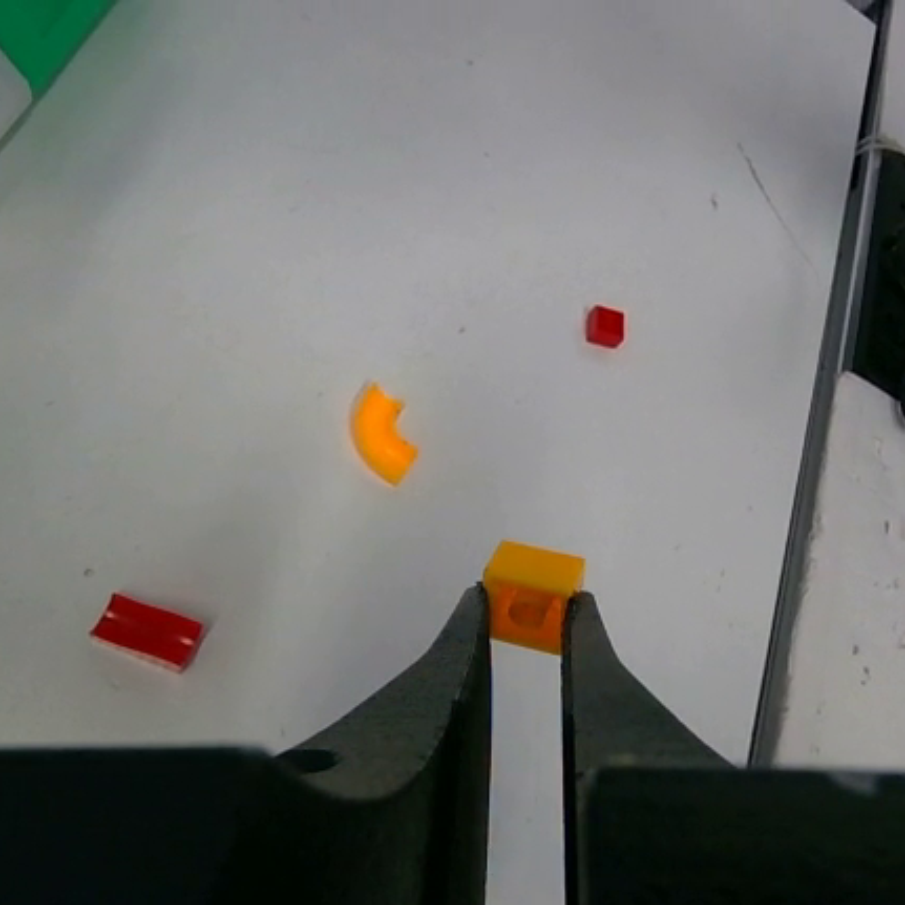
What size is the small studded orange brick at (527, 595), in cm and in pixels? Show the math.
Real size ≈ 1.8 cm
Edge pixels: (515, 644), (540, 548)
Size in pixels = √((540 − 515)² + (644 − 548)²) = 99 px
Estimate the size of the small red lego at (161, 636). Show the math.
Real size ≈ 3.4 cm
Edge pixels: (103, 614), (197, 650)
Size in pixels = √((197 − 103)² + (650 − 614)²) = 101 px
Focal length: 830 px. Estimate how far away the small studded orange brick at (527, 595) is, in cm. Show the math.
Distance = focal length × real size / size in pixels = 830 × 1.8 / 99 = 15.1 cm
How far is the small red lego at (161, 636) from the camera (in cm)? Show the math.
Distance = focal length × real size / size in pixels = 830 × 3.4 / 101 = 27.9 cm
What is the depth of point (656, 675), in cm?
36.9
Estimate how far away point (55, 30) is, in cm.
30.4
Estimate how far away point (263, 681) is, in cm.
29.8
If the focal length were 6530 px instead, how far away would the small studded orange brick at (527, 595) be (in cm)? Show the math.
Distance = focal length × real size / size in pixels = 6530 × 1.8 / 99 = 118.7 cm
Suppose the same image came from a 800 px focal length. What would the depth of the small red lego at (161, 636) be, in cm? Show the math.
Distance = focal length × real size / size in pixels = 800 × 3.4 / 101 = 26.9 cm
